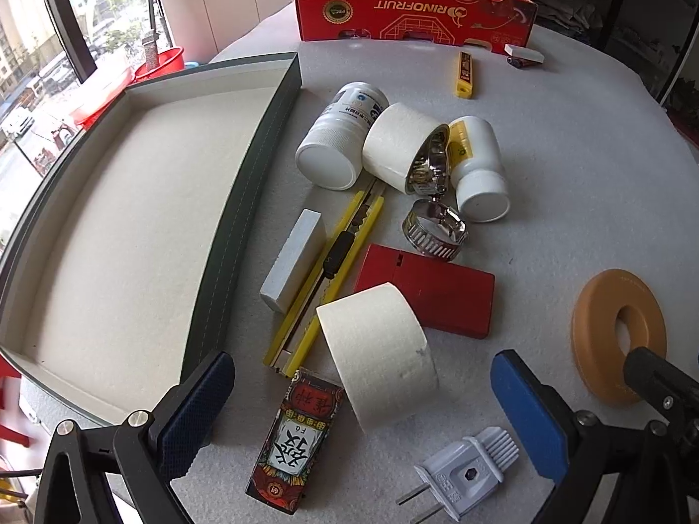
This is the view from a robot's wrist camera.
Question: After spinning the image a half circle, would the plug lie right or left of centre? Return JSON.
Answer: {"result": "left"}

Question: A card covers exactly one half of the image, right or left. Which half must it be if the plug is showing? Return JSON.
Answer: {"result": "left"}

